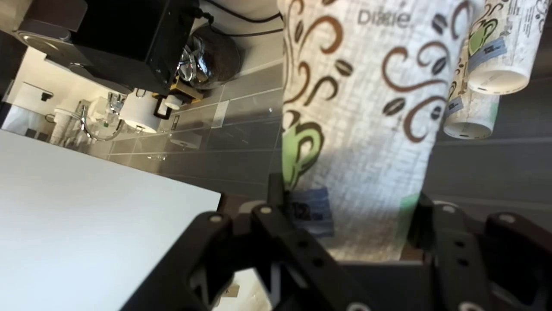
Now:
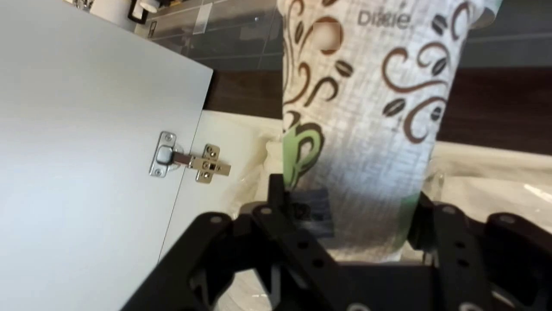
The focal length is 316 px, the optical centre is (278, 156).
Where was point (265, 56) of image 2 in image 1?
[277, 151]
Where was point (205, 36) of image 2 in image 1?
[222, 130]
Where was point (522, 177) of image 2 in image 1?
out of view
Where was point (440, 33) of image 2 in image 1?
moved
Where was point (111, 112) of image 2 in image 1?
[121, 251]
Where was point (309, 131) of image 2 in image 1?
moved
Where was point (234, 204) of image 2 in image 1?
out of view
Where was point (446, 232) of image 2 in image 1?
on the gripper
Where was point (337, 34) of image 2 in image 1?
moved
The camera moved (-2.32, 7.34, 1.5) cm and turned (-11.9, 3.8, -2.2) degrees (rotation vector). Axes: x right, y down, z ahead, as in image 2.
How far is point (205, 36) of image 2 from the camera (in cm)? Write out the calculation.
Match in image 1: (222, 130)
Lens distortion: small
Without the rotation = (222, 130) rotated by (11.9, -3.8, 2.2) degrees = (200, 58)
Disparity in y = 58 - 36 = 22 px
Pixels from centre = 58 - 156 = -98 px
Depth = (focal length * move down - pixels from centre * move ahead) / disparity = (316 * 7.34 - (-98) * 1.5) / 22 = (2319.44 - (-147)) / 22 = 2466.44 / 22 = 112.1 cm
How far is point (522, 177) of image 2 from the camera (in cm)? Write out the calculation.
Match in image 1: out of view, so can't triangulate
Depth by eye ≈ 21.4 cm
